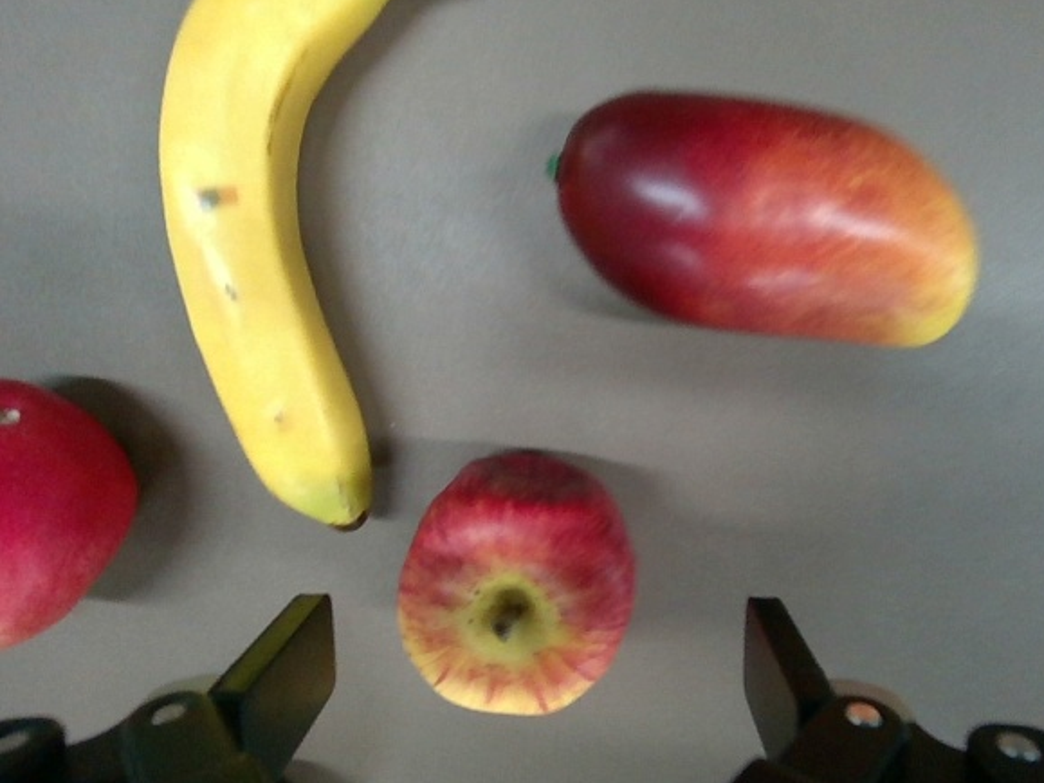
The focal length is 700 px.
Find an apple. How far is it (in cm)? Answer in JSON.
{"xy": [514, 599], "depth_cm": 18.5}
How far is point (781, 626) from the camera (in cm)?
13.5
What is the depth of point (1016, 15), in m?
0.218
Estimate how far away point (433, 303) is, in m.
0.234
